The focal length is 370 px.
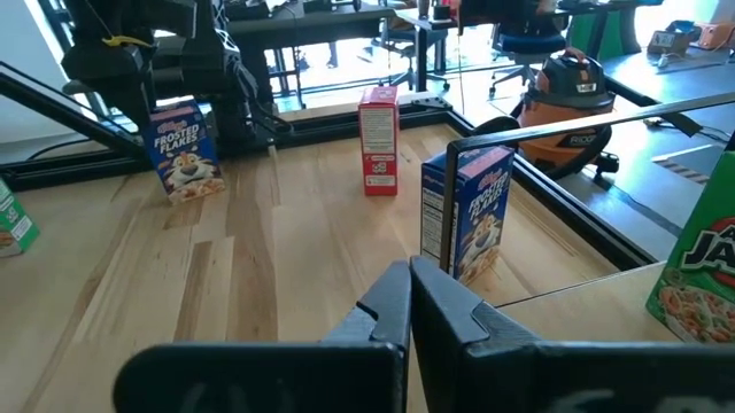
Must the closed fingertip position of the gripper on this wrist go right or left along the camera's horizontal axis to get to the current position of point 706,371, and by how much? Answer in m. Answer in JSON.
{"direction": "right", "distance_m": 0.021}

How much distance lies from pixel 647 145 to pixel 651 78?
137.4cm

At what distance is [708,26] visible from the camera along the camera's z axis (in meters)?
3.79

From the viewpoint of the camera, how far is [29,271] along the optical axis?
400mm

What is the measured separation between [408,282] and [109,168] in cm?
64.9

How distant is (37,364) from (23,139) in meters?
3.87

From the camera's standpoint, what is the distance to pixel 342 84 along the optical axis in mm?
3434

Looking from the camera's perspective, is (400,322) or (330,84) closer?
(400,322)

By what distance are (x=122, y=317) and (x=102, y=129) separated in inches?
13.24

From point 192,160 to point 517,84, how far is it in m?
3.60

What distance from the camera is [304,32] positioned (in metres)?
0.90

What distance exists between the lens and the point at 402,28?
2.94 meters

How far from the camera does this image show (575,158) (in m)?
1.97

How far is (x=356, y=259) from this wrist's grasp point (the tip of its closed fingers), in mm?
283

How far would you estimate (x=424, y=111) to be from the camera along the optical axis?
0.69m

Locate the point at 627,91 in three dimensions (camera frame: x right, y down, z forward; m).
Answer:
(1.308, -0.602, 1.912)

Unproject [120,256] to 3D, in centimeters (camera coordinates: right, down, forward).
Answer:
(-28.5, 5.5, 41.2)

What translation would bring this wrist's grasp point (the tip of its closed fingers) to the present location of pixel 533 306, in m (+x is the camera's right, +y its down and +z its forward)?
(0.104, 0.053, 0.159)

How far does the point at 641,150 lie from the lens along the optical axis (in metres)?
2.36

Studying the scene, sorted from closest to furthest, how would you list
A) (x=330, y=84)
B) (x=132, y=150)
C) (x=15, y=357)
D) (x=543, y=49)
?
(x=15, y=357), (x=132, y=150), (x=543, y=49), (x=330, y=84)

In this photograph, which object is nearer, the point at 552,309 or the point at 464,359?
the point at 464,359

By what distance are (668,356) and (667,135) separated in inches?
125.57

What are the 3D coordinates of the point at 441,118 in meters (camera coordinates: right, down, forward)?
(0.121, -0.161, 0.677)

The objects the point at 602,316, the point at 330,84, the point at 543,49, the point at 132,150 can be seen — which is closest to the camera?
the point at 602,316

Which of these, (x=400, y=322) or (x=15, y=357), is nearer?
(x=400, y=322)

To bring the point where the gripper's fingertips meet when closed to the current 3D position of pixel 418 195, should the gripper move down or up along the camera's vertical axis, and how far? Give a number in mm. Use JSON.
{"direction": "up", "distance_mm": 34}

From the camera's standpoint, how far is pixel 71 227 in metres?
0.47
